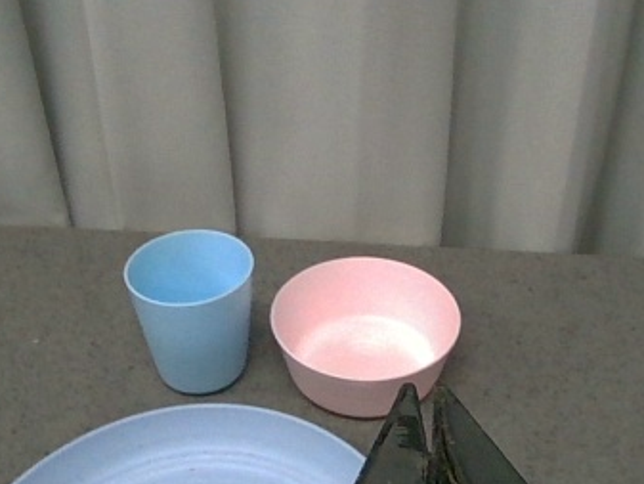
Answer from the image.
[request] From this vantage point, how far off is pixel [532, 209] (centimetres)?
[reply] 60.9 centimetres, roughly.
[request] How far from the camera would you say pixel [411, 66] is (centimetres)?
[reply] The camera is 54.3 centimetres from pixel [411, 66].
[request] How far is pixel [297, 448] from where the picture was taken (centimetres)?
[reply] Somewhere near 41.9 centimetres.
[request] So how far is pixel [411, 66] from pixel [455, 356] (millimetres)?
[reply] Around 207 millimetres, point to point.
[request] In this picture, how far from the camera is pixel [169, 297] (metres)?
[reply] Maybe 0.492 metres.
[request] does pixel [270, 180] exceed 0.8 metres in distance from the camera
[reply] nope
